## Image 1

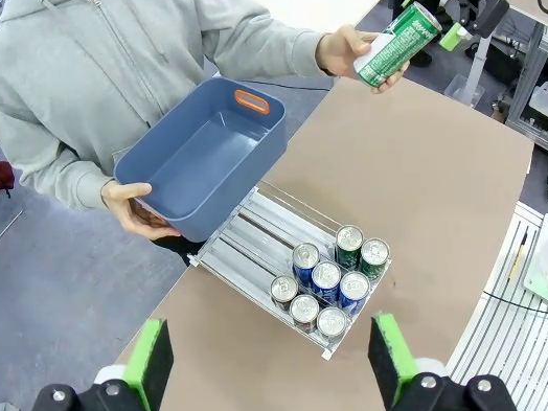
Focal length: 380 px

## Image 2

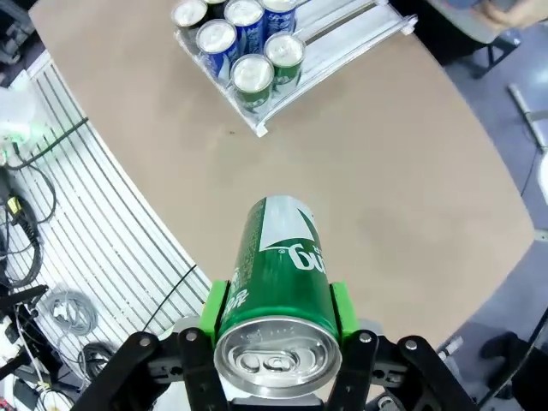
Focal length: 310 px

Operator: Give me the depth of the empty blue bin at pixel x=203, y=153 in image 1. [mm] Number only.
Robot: 716
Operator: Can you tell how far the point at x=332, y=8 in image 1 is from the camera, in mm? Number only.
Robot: 1241
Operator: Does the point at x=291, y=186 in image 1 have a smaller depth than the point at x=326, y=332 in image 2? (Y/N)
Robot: N.
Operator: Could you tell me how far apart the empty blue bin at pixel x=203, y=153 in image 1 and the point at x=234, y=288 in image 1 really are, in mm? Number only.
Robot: 302
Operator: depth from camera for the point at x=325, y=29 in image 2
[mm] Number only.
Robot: 484
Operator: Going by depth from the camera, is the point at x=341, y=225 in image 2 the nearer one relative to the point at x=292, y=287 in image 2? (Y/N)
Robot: N.
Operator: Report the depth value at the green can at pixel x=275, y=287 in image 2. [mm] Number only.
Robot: 110
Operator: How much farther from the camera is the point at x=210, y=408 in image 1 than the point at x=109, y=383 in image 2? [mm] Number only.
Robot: 616
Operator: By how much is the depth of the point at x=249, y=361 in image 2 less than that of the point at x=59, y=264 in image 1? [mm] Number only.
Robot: 1803
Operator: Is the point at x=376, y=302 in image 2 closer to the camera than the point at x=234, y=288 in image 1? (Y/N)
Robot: Y.
